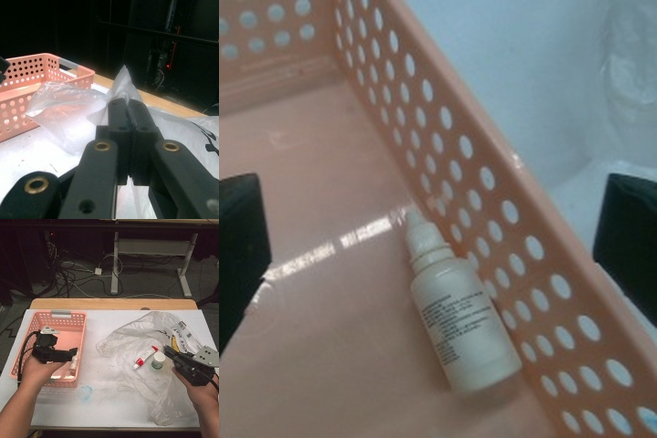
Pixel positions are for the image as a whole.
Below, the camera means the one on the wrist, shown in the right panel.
**Question:** How long is the bottle @ 464,320 in actual size? Round it.
**Answer:** 0.08 metres.

**Question:** Jaw opening for the bottle @ 464,320? Round it.
**Answer:** 0.03 metres.

**Question:** Compute the depth of the bottle @ 464,320 in camera coordinates. Round it.
**Answer:** 0.16 metres.

